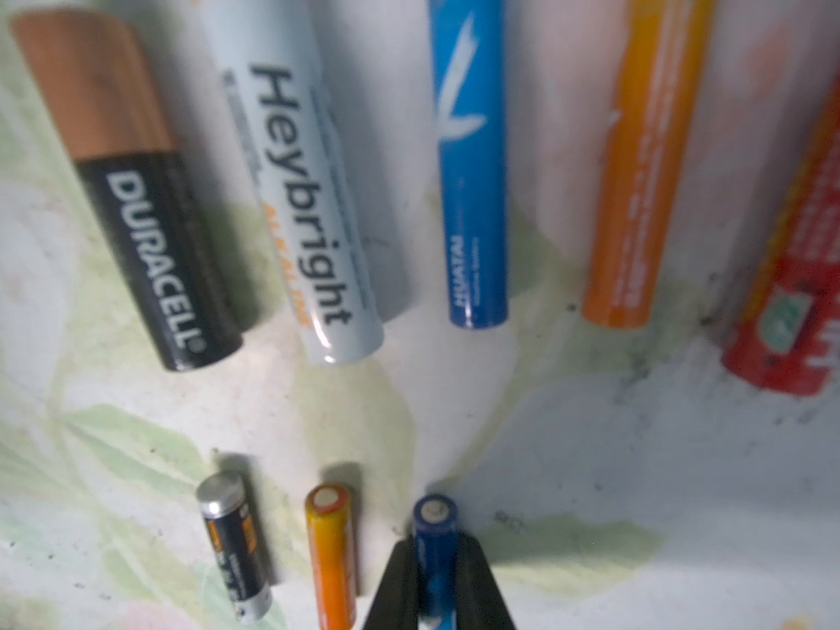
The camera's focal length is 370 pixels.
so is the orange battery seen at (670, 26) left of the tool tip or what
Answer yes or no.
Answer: No
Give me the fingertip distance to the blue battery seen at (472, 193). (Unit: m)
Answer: Looks like 0.082 metres.
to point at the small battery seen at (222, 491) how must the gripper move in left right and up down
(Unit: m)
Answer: About 0.047 metres left and 0.020 metres up.
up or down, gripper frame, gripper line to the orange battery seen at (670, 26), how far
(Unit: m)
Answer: Just 0.099 metres up.
